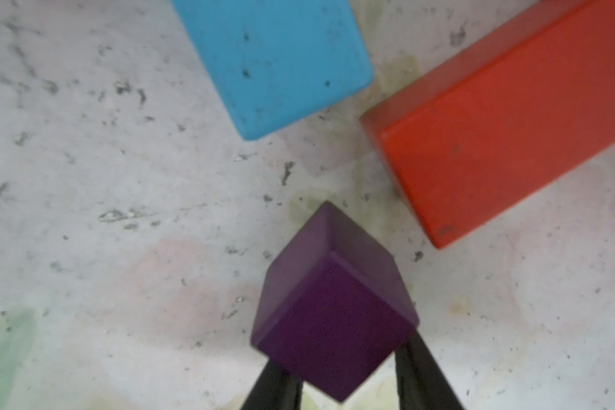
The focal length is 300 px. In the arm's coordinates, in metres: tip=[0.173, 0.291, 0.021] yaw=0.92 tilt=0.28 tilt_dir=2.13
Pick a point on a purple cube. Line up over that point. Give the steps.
Purple cube: pixel (329, 301)
Where the gripper would land: (349, 338)
Error right in the image ≈ -0.007 m
Error up in the image ≈ 0.027 m
Image right, in the arm's axes = (cos(yaw), sin(yaw)) = (cos(0.92), sin(0.92)) = (0.606, 0.796)
Image up, in the arm's axes = (-sin(yaw), cos(yaw)) = (-0.796, 0.606)
Move = error right × image right + error up × image up = -0.007 × (0.606, 0.796) + 0.027 × (-0.796, 0.606) = (-0.026, 0.011) m
Goal = tip + move = (0.173, 0.291) + (-0.026, 0.011) = (0.147, 0.302) m
Length of the move = √((-0.026)² + 0.011²) = 0.028 m
Lined up already (within 0.02 m)? 0.028 ≥ 0.02, so no
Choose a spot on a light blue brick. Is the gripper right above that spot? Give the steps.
Light blue brick: pixel (255, 17)
Where the gripper would land: (349, 338)
Error right in the image ≈ -0.020 m
Error up in the image ≈ 0.081 m
Image right, in the arm's axes = (cos(yaw), sin(yaw)) = (cos(0.92), sin(0.92)) = (0.606, 0.796)
Image up, in the arm's axes = (-sin(yaw), cos(yaw)) = (-0.796, 0.606)
Move = error right × image right + error up × image up = -0.020 × (0.606, 0.796) + 0.081 × (-0.796, 0.606) = (-0.077, 0.033) m
Goal = tip + move = (0.173, 0.291) + (-0.077, 0.033) = (0.096, 0.324) m
Length of the move = √((-0.077)² + 0.033²) = 0.084 m
Lined up (within 0.02 m)? 0.084 ≥ 0.02, so no
